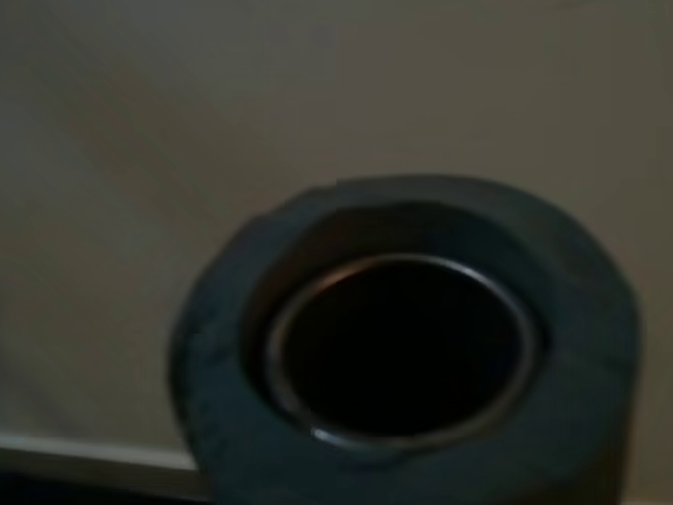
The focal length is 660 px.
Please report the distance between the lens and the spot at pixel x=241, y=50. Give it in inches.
Estimated at 12.7 inches.

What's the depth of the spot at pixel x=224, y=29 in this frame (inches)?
That's 12.4 inches.

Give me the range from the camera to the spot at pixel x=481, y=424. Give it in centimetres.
It's roughly 6.4 centimetres from the lens.

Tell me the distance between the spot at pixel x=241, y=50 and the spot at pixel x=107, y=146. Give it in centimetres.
Around 12.1 centimetres, point to point.

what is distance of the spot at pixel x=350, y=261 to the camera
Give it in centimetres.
Close to 8.1 centimetres.

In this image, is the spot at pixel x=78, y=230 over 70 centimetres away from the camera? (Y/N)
N

